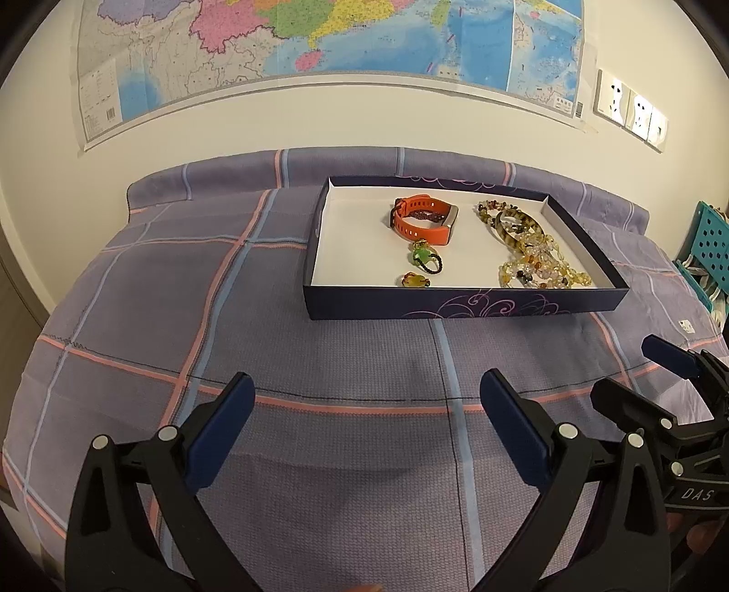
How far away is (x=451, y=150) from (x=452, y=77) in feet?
0.369

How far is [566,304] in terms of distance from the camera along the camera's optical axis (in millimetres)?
188

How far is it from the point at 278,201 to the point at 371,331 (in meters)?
0.213

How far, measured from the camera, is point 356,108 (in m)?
0.322

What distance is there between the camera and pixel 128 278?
210mm

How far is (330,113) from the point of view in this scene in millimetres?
326

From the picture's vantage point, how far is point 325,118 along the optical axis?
13.03 inches

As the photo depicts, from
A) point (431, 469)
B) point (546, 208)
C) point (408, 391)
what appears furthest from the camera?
point (546, 208)

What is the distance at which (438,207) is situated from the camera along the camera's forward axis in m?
0.282

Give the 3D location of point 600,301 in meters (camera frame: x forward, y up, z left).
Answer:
(0.187, -0.006, -0.212)

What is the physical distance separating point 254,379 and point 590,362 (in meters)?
0.245

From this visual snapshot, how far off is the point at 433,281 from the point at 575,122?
1.315 feet

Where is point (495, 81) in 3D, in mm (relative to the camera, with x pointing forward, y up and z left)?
(276, 298, -181)

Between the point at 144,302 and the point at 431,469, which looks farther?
the point at 144,302

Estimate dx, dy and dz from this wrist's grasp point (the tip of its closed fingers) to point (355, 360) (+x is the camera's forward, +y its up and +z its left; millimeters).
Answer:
(39, -6, 6)

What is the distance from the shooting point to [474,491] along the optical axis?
0.111 meters

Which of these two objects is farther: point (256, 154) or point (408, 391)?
point (256, 154)

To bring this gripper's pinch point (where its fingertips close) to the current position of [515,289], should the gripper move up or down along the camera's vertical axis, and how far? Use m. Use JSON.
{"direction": "up", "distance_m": 0.038}

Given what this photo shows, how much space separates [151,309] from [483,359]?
26.1 centimetres

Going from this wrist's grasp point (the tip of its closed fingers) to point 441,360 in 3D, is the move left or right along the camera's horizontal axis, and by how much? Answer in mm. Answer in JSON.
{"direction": "right", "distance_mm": 48}

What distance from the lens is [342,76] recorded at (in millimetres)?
288

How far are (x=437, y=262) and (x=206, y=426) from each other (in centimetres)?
21.5

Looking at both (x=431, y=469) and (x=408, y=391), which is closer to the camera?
(x=431, y=469)

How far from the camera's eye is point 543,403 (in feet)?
0.474

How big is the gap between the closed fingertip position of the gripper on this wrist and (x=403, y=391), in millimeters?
40

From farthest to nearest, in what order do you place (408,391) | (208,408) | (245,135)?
(245,135)
(408,391)
(208,408)

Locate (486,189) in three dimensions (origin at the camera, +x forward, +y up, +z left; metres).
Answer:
(0.309, 0.131, -0.151)
